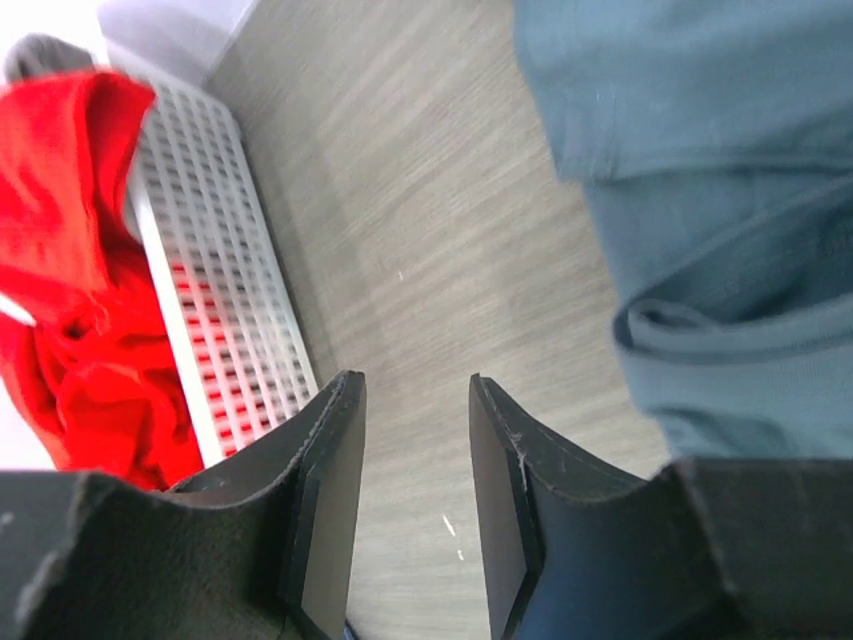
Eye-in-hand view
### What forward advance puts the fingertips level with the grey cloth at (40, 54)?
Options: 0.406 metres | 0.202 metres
0.202 metres

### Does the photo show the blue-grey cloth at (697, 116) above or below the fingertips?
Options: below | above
above

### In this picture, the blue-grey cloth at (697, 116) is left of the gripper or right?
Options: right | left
right

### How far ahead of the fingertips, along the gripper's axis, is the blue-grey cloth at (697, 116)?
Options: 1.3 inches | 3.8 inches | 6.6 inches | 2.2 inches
3.8 inches

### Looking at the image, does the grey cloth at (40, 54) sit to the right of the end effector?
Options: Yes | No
No

